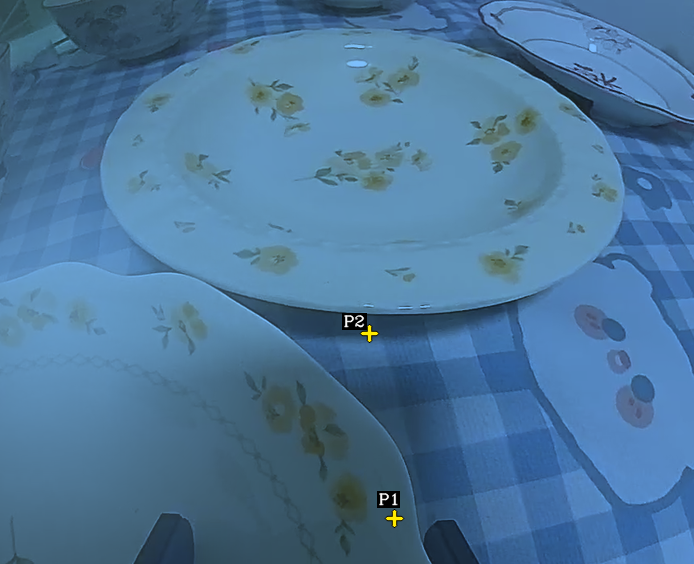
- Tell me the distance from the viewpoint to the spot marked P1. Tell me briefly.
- I'd say 3.5 in.
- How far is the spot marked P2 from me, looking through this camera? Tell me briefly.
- Approximately 6.3 in.
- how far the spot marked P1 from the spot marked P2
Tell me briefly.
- That's roughly 3.0 in.
